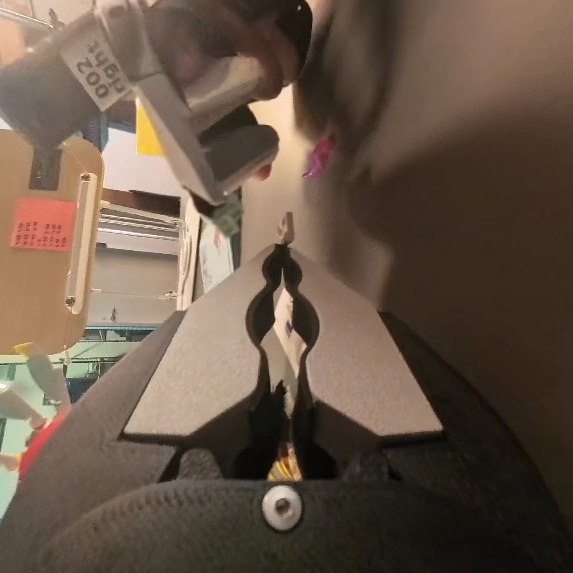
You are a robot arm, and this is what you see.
1. Which is at less depth: the point at <151, 319> or the point at <314, 302>? Answer in JSON.
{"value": "point at <314, 302>"}
2. Which is at less depth: the point at <275, 12> or the point at <111, 337>? Answer in JSON.
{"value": "point at <275, 12>"}
3. Which is at less depth: the point at <66, 175> or the point at <218, 79>? Answer in JSON.
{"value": "point at <218, 79>"}
4. Guess how far the point at <478, 412> is from the lens. (Unit: inches) Answer in JSON.
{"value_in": 2.7}
